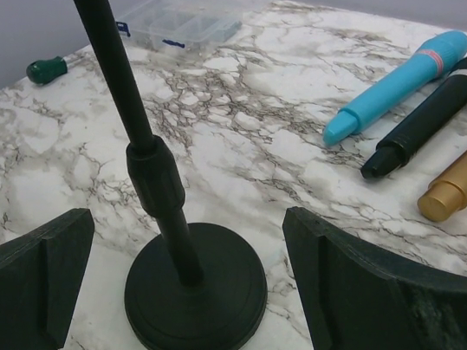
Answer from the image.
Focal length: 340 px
Is the blue plastic microphone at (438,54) within a radius of 7in around the gripper fingertips? no
lateral offset of the black jointed stand post at (196,291) from the gripper fingers? [inches] right by 0.1
What's the remaining forward stroke to the black jointed stand post at (196,291)? [inches] Just the number. 0.5
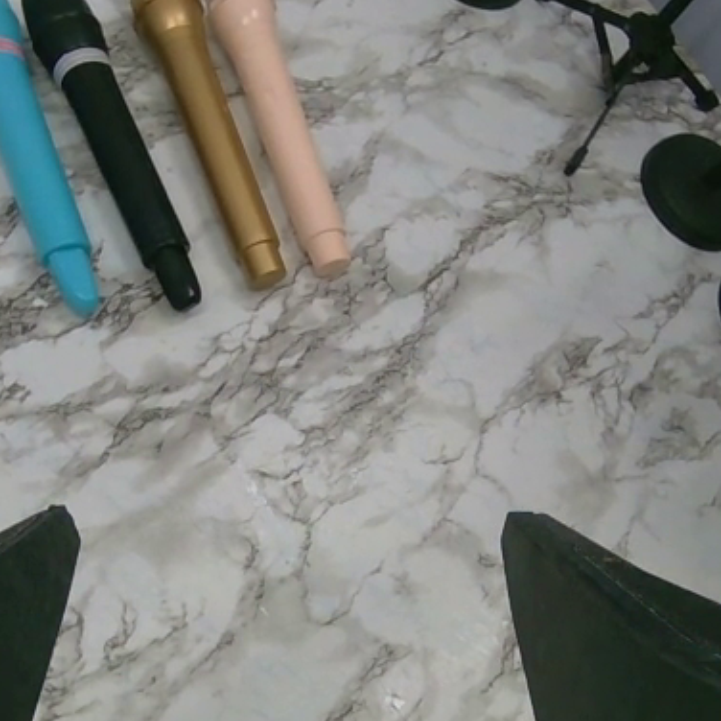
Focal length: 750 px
Is the slim black microphone at (66,35) within a radius of 43in around the gripper fingertips? yes
